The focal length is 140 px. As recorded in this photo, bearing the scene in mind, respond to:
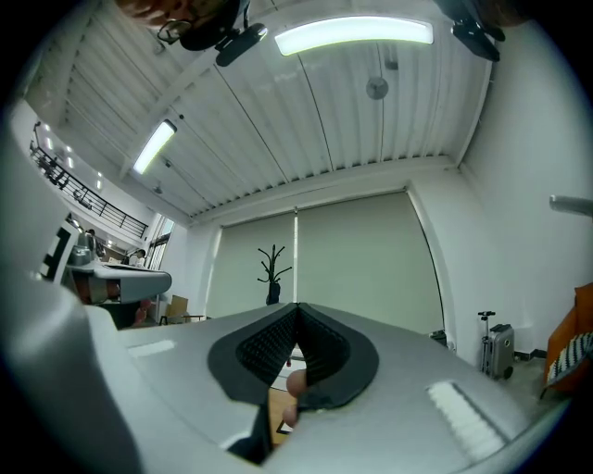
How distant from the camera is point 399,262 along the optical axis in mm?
1384

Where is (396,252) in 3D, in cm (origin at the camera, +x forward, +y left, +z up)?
(144.5, -114.4, -20.5)

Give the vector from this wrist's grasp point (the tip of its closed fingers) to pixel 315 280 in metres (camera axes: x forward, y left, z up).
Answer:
(1.566, -0.215, -0.506)

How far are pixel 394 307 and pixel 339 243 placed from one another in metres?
0.990

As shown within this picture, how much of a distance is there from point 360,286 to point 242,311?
1.676 metres

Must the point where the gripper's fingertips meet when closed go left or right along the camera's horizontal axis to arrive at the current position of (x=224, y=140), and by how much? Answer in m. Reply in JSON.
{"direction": "left", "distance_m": 0.922}

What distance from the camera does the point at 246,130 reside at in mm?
1366

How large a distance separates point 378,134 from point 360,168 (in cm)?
51.8

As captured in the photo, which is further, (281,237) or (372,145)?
(281,237)

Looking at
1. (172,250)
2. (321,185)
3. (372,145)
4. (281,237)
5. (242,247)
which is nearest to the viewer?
(372,145)

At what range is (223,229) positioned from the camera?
278.6 cm

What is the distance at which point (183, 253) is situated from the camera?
2750 mm

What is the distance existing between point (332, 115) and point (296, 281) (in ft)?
6.579

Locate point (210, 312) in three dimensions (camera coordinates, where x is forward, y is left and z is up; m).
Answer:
(2.028, 1.536, -1.360)

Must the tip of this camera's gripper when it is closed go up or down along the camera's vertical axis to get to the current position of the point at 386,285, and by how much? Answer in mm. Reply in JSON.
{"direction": "down", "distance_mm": 507}

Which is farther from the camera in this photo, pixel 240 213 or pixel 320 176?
pixel 240 213

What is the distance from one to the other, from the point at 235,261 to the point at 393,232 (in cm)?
242.7

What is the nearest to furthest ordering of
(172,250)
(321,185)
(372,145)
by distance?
1. (372,145)
2. (321,185)
3. (172,250)

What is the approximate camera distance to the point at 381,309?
1.264 m

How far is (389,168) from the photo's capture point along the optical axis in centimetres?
161.4

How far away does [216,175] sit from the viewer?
195.9 cm

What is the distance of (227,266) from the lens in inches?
90.96

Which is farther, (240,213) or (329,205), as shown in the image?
(240,213)

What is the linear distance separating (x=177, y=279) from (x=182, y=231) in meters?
1.348

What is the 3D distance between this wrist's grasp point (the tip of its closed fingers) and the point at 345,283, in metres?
1.605

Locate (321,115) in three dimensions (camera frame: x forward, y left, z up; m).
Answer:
(1.219, -0.249, 1.283)

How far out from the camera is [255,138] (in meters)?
1.466
